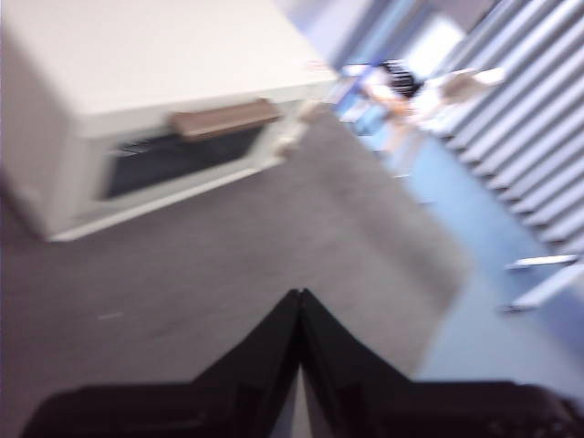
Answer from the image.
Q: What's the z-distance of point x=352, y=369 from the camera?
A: Depth: 8.3 cm.
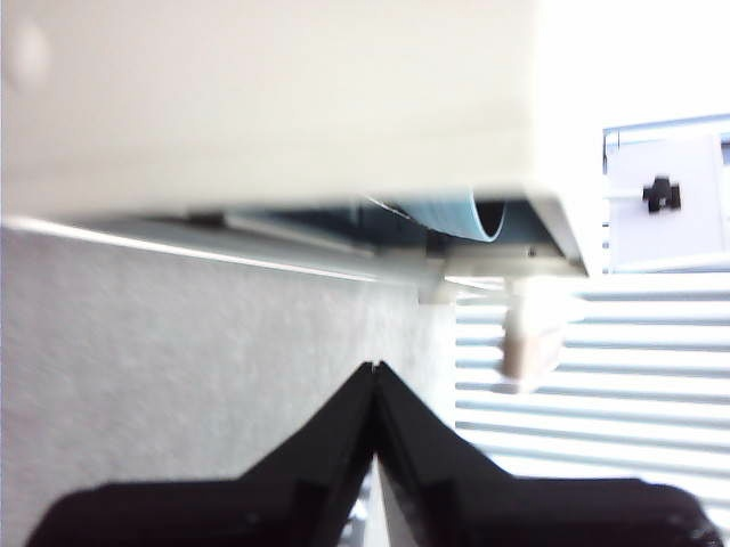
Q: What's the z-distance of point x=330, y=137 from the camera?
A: Depth: 11.2 cm.
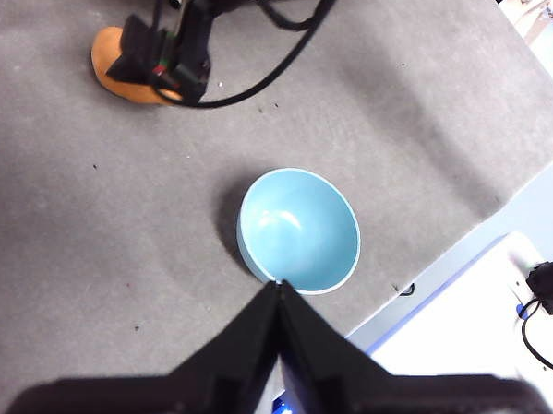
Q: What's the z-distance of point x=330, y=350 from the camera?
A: Depth: 8.7 cm.
